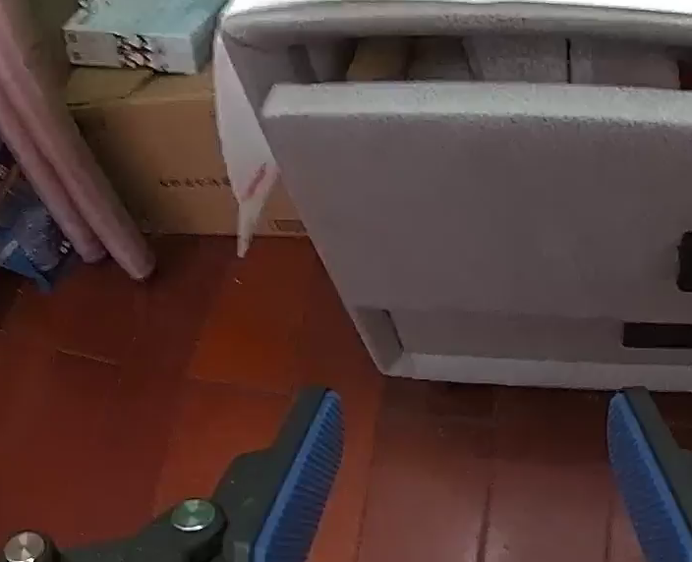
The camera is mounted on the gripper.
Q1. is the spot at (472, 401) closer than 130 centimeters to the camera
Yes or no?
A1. Yes

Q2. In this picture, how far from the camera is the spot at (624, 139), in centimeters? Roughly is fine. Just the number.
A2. 20

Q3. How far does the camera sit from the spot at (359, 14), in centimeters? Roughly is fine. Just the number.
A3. 21

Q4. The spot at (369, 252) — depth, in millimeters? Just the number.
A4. 305

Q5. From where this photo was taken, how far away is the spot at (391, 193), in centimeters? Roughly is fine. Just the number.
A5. 26

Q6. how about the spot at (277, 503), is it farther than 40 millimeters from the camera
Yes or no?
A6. Yes

